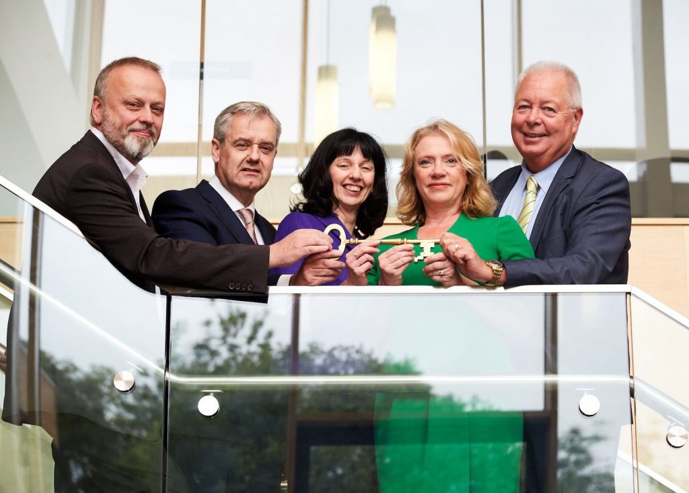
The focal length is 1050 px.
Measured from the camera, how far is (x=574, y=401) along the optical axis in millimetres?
3074

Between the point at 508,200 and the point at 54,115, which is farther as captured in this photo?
the point at 54,115

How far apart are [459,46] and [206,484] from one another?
14.5 ft

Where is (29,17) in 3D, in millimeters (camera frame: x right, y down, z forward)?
(-2100, -1529, 6984)

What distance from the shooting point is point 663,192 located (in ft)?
21.4

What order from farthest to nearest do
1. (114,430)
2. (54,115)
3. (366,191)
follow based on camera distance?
(54,115)
(366,191)
(114,430)

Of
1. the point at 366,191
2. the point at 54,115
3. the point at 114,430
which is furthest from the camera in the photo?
the point at 54,115

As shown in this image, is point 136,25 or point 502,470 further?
point 136,25

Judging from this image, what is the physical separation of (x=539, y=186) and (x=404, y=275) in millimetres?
878

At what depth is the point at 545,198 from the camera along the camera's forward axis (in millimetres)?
3875

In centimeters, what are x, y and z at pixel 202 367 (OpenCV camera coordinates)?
(-42, 36, 309)

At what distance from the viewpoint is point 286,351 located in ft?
10.2

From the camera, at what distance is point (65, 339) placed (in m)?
3.03

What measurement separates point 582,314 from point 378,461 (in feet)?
2.45

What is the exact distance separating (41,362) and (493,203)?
160 centimetres

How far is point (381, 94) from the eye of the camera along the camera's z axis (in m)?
6.75

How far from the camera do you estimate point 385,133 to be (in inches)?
263

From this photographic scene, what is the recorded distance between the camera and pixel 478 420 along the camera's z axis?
307 centimetres

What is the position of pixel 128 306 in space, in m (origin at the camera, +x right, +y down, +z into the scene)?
(-0.64, 0.18, 3.08)

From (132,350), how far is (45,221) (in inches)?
17.9

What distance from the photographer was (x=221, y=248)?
10.3 ft

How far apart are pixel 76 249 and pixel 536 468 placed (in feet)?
4.86
